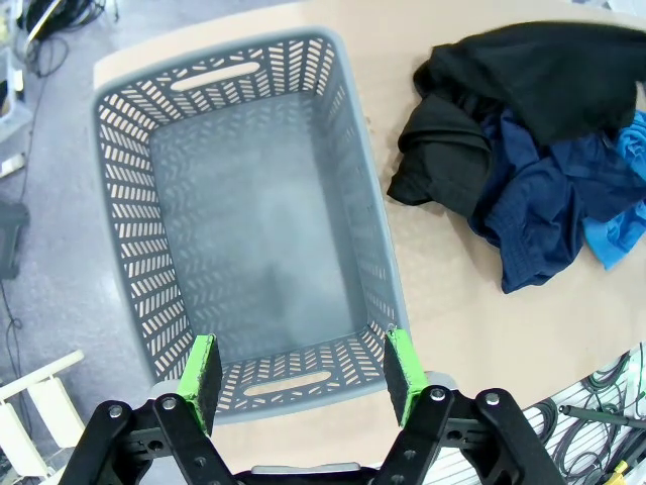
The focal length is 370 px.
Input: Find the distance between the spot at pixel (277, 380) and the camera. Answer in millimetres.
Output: Maybe 330 millimetres.
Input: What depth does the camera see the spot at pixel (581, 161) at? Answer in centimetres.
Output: 32.7 centimetres.
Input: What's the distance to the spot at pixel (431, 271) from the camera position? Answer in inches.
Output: Roughly 16.1 inches.
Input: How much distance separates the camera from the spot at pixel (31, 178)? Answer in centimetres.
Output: The depth is 117.6 centimetres.
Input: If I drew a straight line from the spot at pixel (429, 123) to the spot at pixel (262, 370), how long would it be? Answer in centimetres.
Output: It comes to 30.3 centimetres.
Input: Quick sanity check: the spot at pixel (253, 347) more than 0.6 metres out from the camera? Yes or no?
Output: No
